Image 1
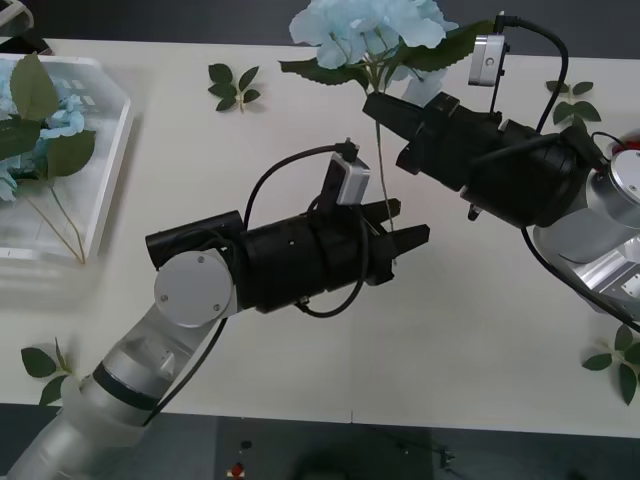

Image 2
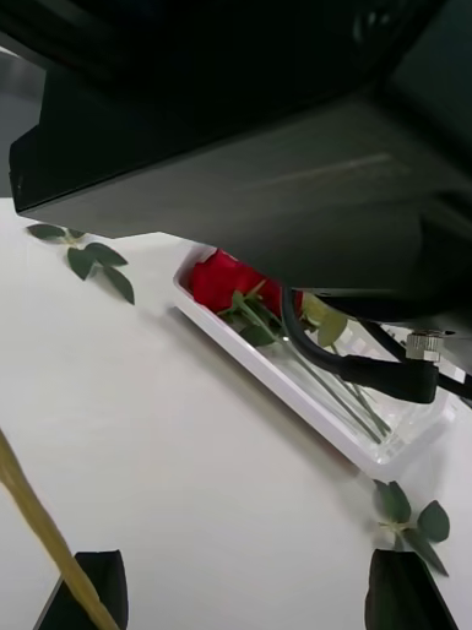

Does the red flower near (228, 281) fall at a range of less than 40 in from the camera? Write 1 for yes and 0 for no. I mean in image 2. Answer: 1
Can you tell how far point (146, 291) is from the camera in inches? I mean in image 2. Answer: 24.6 in
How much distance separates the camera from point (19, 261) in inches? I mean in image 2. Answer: 21.2 in
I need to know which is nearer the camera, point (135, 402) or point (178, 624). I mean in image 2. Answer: point (178, 624)
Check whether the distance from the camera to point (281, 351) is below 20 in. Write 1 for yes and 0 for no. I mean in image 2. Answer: 0
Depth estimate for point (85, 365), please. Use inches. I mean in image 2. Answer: 18.2 in
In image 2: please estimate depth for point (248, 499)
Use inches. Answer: 16.9 in
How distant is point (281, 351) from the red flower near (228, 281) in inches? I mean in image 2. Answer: 5.3 in
